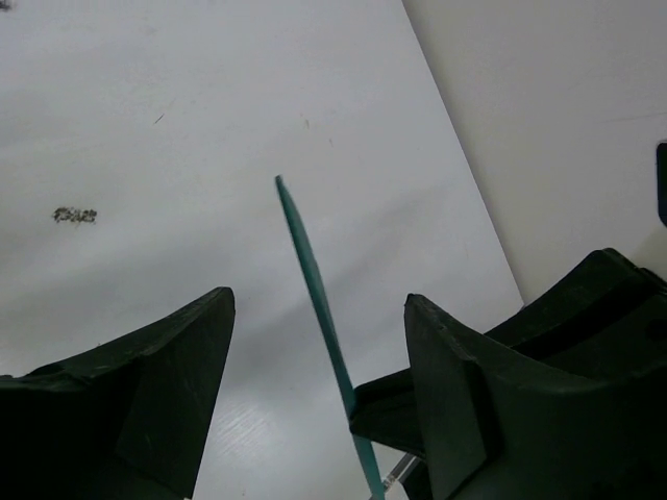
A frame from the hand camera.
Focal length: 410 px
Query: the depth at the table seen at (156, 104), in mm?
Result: 369 millimetres from the camera.
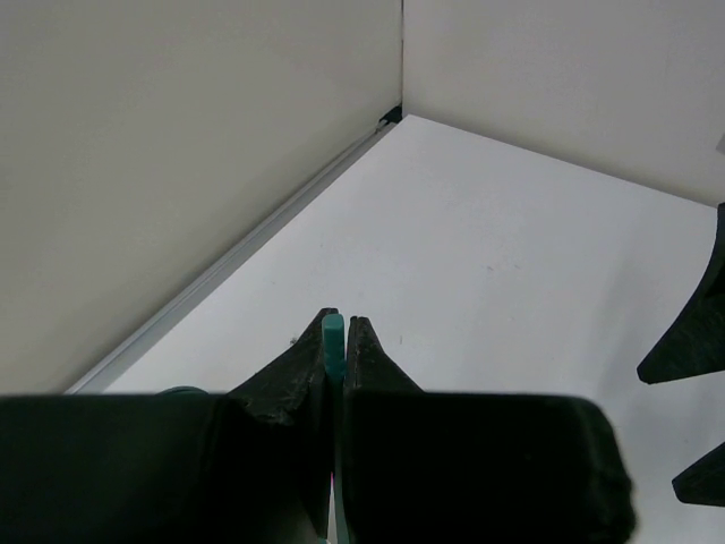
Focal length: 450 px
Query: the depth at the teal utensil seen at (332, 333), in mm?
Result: 122 millimetres from the camera.
